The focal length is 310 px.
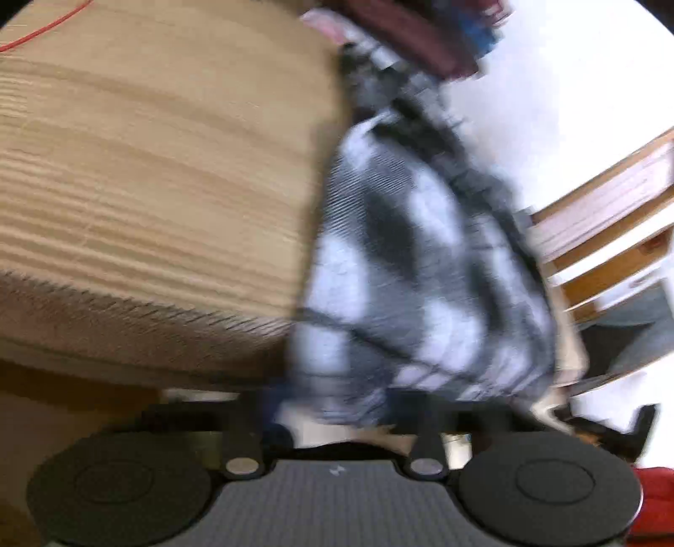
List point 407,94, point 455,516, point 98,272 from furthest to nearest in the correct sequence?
point 407,94
point 98,272
point 455,516

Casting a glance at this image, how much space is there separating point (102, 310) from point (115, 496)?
0.262 feet

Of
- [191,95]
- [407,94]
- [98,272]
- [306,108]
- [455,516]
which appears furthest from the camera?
[407,94]

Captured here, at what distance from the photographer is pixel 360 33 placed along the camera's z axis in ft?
1.459

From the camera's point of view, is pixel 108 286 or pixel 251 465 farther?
pixel 108 286

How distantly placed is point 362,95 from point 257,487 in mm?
342

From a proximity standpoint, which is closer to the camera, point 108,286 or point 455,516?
point 455,516

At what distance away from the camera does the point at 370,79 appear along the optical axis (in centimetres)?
32.0

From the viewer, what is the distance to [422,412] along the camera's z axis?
8.1cm

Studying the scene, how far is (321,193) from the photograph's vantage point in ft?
0.611

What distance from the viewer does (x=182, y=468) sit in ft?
0.167

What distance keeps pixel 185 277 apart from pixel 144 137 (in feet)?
0.261

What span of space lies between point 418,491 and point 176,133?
17.8 centimetres

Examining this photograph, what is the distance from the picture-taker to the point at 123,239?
9.9 centimetres

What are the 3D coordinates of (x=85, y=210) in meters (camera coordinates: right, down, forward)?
(-0.100, -0.029, 0.090)

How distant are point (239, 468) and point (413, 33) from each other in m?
0.666

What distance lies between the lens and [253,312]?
0.125 m

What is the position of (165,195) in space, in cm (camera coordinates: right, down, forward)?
(-7.6, -3.9, 11.7)

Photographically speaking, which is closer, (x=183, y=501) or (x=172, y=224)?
(x=183, y=501)

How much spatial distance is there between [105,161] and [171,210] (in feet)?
0.140

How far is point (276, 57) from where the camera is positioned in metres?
0.250

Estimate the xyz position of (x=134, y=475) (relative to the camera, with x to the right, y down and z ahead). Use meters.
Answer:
(-0.042, 0.039, 0.045)

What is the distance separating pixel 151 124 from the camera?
0.411 ft
